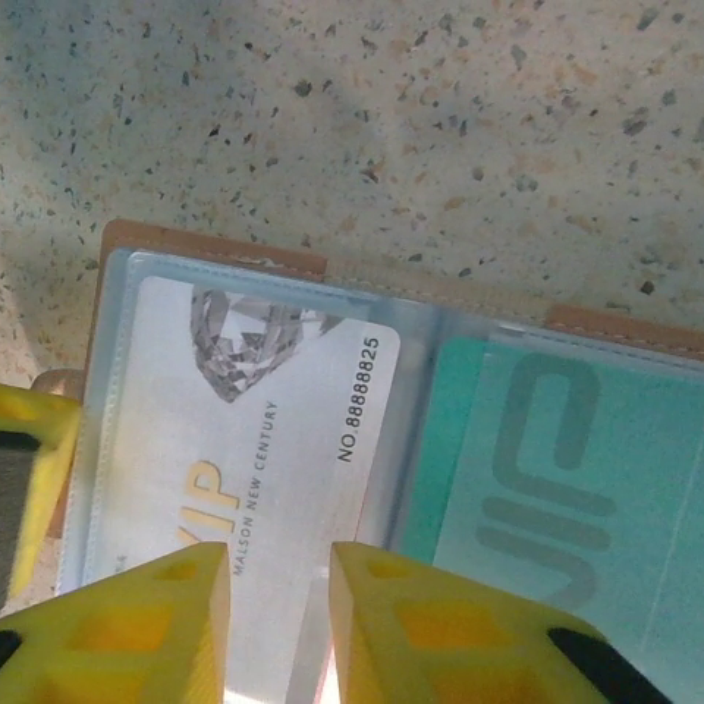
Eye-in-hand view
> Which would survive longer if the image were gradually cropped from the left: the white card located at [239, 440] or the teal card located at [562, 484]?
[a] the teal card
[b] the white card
[a]
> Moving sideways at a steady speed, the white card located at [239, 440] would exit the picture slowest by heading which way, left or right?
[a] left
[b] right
[b]
